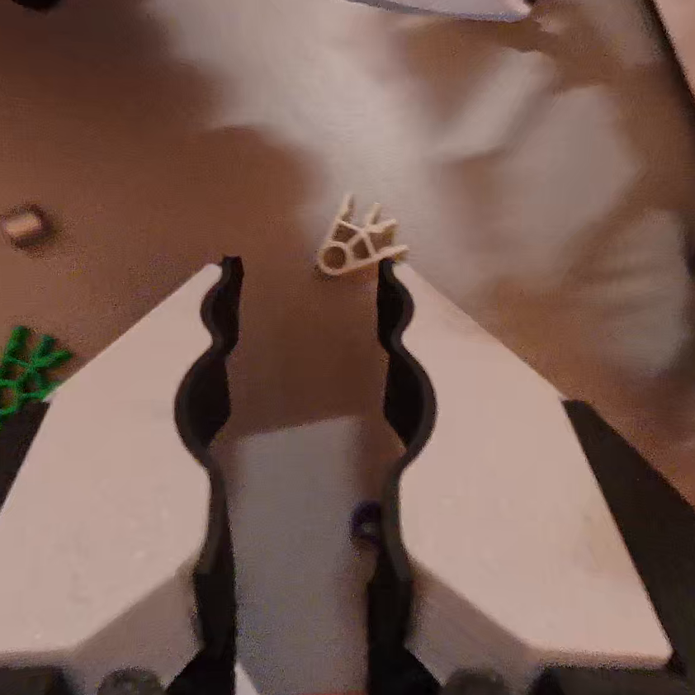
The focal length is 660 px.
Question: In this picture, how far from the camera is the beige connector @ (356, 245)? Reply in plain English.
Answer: The beige connector @ (356, 245) sits about 18.0cm away.

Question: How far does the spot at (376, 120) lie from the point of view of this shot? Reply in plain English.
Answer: 18.8cm or so.

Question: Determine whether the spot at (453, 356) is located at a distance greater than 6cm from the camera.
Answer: yes

